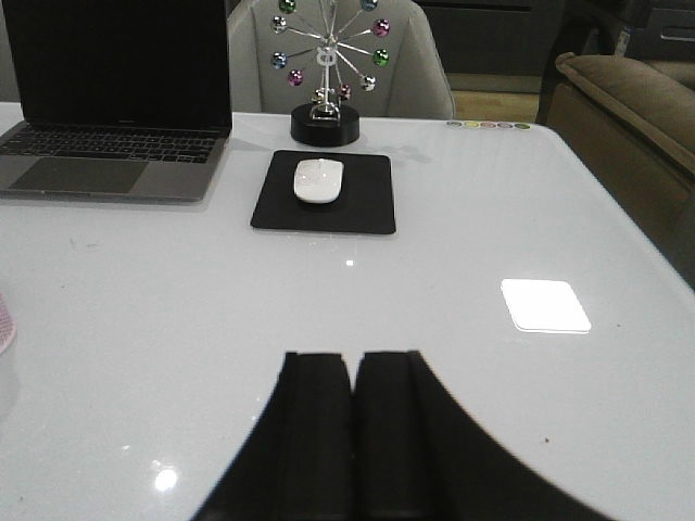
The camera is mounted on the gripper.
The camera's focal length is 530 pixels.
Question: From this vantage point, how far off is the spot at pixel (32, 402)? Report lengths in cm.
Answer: 39.0cm

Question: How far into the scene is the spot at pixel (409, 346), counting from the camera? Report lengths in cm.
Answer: 45.4cm

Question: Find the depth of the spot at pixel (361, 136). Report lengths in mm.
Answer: 821mm

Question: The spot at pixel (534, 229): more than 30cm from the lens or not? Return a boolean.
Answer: True

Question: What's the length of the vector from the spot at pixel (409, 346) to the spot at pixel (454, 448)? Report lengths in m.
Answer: 0.379m

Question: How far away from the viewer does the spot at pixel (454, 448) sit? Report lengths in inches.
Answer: 3.2in

